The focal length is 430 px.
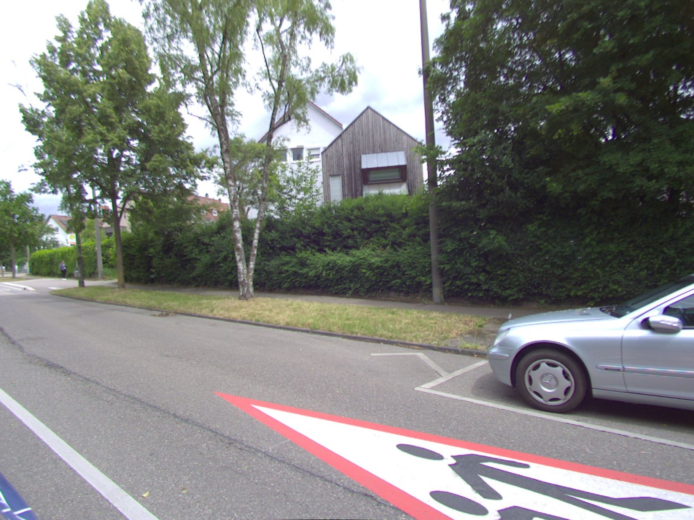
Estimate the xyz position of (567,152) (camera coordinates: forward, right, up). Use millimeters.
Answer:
(10555, 5273, 2505)

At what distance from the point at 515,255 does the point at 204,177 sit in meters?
15.7

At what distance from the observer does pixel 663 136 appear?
8460mm

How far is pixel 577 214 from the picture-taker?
33.6ft

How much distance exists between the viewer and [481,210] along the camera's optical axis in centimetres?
1126

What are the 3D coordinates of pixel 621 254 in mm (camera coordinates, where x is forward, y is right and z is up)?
(9686, 5987, 114)

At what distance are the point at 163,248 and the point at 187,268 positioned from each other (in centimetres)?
357

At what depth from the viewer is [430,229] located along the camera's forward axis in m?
12.2

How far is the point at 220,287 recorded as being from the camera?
20.6m

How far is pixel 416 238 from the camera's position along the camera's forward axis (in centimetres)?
1346

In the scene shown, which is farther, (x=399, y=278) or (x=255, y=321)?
(x=399, y=278)

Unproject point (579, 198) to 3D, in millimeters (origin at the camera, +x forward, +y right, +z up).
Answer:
(9994, 5240, 1354)

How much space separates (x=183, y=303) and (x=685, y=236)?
13373 mm

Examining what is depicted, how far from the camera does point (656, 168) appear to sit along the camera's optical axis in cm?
948

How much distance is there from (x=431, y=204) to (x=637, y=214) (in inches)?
181

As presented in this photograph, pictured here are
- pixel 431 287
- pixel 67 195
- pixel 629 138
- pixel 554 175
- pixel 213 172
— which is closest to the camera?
pixel 629 138

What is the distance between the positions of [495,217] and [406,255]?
112 inches

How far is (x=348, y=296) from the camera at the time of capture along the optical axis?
14.8m

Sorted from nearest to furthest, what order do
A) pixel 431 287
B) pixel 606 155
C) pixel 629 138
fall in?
1. pixel 629 138
2. pixel 606 155
3. pixel 431 287

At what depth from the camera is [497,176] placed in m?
10.3

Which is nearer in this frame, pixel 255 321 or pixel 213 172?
pixel 255 321

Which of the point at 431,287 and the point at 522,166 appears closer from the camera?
the point at 522,166

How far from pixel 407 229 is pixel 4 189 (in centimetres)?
4776
